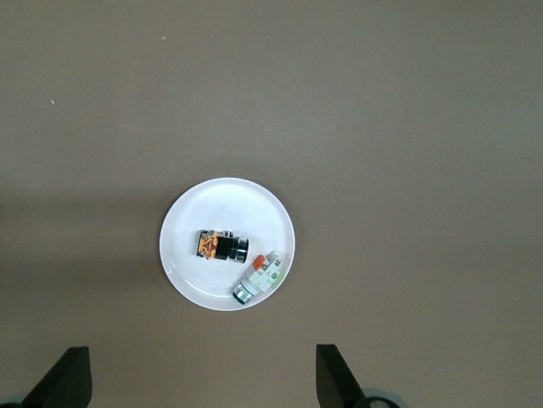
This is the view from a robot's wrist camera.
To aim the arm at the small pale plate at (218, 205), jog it 0.1 cm right and 2.7 cm up.
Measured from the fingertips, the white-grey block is 35.1 cm away.
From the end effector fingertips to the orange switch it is 34.3 cm.
